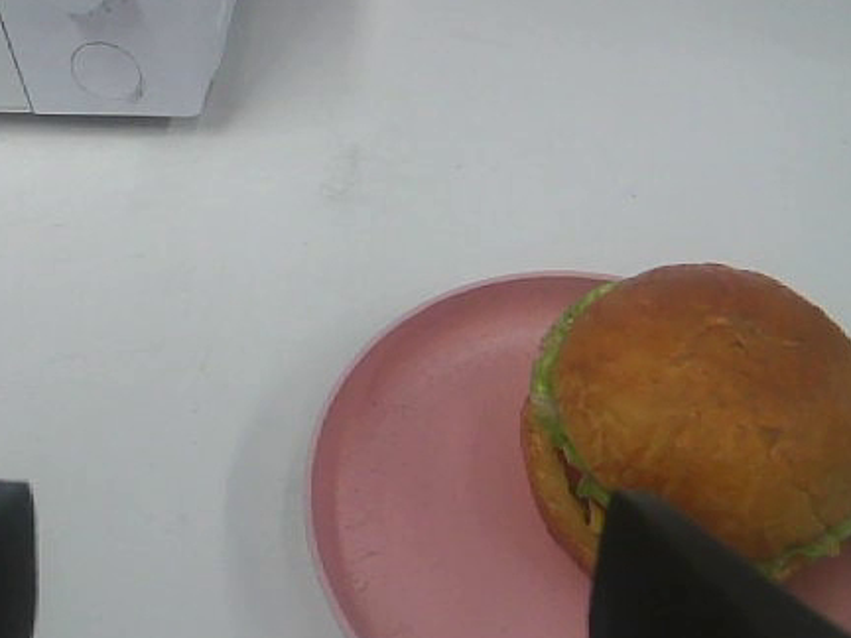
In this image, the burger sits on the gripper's right.
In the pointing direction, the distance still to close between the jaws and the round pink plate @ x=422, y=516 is 22 cm.
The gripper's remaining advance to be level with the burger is 16 cm.
